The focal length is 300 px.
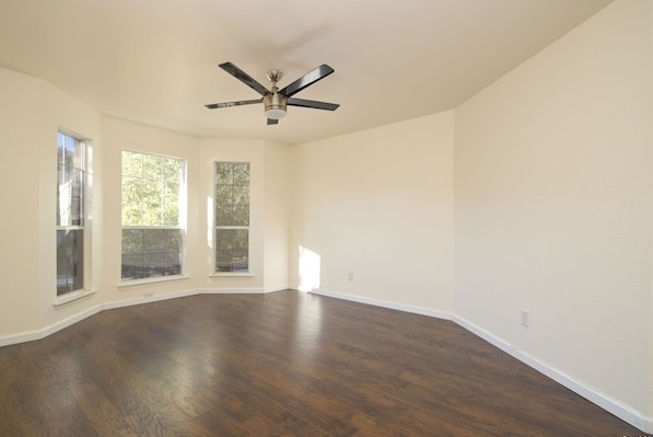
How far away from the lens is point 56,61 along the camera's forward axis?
101 inches

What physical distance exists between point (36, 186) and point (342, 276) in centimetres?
393

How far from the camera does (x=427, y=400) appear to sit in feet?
6.83

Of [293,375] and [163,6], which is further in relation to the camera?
[293,375]

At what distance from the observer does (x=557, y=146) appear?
2.33 m

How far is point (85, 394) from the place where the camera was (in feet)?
6.73

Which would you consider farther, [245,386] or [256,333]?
[256,333]

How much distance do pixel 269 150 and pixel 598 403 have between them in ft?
15.9

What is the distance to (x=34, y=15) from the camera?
1939 millimetres

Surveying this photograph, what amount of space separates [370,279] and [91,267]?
3.77 metres

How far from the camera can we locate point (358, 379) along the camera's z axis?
2329mm

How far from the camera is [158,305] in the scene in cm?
427

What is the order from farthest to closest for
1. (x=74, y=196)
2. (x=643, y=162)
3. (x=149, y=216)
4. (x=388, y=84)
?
(x=149, y=216)
(x=74, y=196)
(x=388, y=84)
(x=643, y=162)

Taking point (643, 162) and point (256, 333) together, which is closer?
point (643, 162)

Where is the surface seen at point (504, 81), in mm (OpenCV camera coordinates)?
(1692, -1303, 2866)

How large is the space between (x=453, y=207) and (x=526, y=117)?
4.55 feet

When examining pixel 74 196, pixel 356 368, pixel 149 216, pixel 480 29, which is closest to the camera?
pixel 480 29

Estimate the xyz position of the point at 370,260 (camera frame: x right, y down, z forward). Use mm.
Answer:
(654, 627, 4529)

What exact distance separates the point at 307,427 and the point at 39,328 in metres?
3.09

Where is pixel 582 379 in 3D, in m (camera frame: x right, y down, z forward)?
(1.78, 1.12, 2.14)

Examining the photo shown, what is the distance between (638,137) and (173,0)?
115 inches

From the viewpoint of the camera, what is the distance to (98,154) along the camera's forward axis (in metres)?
3.86

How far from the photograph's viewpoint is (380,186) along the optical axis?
4.43 meters
